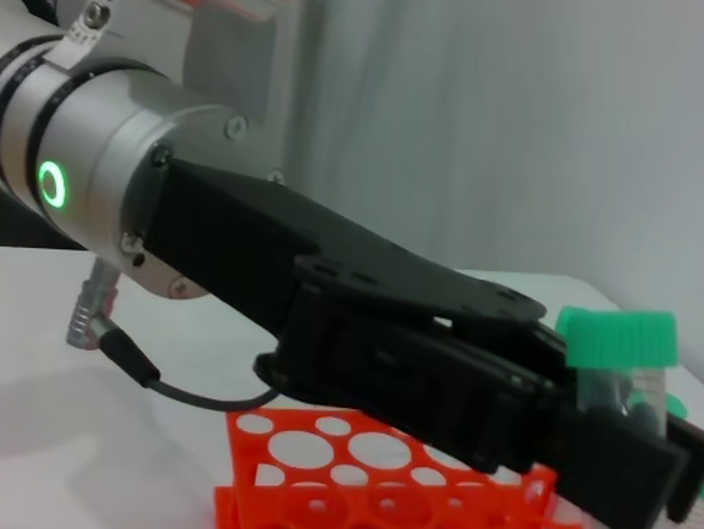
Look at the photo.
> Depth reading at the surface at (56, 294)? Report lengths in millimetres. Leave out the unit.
555
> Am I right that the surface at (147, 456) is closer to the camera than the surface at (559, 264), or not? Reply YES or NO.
YES
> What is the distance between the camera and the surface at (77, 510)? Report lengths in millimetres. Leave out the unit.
392
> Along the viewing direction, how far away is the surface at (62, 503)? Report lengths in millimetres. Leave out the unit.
395
